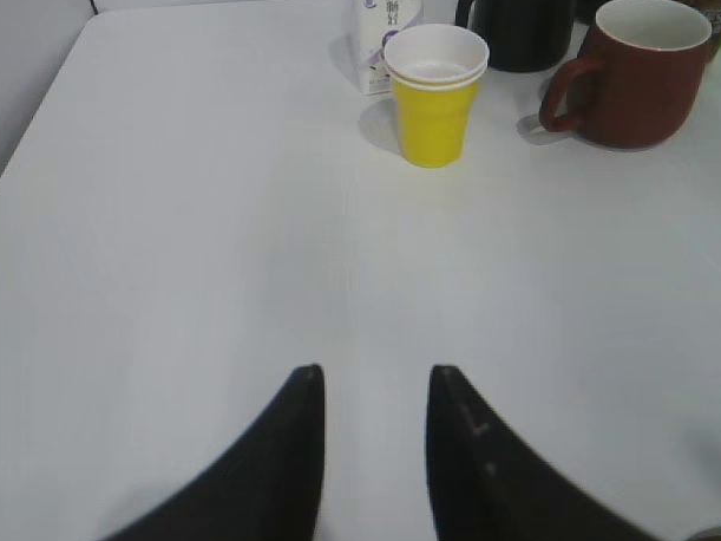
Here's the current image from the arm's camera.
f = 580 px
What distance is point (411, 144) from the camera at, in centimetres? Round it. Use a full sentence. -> Along the camera's viewing axis, point (411, 144) is 43cm out.
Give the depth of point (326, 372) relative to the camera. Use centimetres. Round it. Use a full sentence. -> The estimated depth of point (326, 372) from the camera is 33cm.
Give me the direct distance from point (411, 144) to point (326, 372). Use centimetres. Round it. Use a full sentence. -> Measured point to point, point (411, 144) and point (326, 372) are 19cm apart.
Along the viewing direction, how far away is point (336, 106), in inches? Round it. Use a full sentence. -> In camera coordinates, point (336, 106) has a depth of 20in.
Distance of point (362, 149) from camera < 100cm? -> Yes.
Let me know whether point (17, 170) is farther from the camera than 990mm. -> No.
